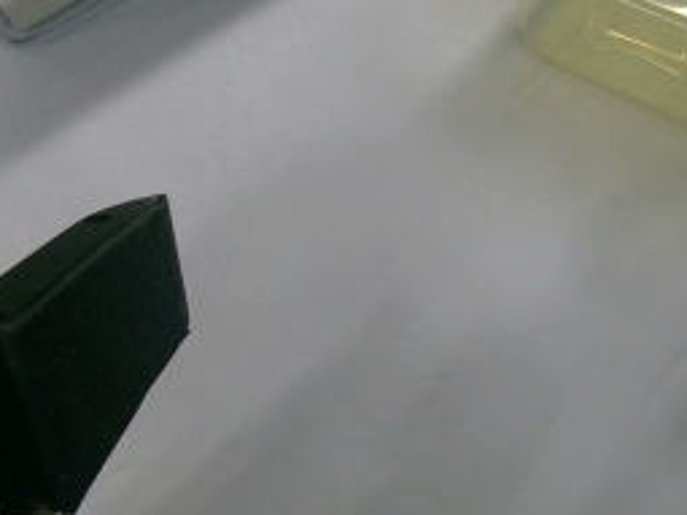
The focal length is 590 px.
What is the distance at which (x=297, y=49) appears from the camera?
0.183 metres

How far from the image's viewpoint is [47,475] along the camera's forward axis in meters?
0.071

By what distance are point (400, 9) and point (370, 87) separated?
3.4 centimetres

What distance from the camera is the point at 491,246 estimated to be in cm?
14.3

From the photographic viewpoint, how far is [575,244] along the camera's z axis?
0.458 ft

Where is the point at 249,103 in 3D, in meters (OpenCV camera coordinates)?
(-0.027, -0.046, 0.176)

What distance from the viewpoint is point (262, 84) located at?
17.9cm

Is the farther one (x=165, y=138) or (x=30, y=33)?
(x=30, y=33)

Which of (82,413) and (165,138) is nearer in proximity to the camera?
(82,413)

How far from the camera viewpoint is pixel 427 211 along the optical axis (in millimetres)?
150

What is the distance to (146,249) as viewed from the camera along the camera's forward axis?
0.295ft

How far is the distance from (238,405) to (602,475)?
0.079 meters

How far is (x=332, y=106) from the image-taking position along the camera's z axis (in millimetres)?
171

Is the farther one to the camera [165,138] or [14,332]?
[165,138]

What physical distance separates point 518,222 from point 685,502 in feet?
0.234

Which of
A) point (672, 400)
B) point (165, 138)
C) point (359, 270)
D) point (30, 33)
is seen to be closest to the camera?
point (672, 400)

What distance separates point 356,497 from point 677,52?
151mm

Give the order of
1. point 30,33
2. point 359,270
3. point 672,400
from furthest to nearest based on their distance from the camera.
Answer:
point 30,33 > point 359,270 > point 672,400

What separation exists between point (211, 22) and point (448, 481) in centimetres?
15.8

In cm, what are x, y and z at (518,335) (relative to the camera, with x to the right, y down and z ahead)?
(4.0, 1.8, 13.2)

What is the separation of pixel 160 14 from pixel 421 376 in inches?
5.89

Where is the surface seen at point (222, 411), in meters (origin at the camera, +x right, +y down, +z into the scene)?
(-0.027, 0.034, 0.135)

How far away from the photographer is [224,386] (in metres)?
0.138
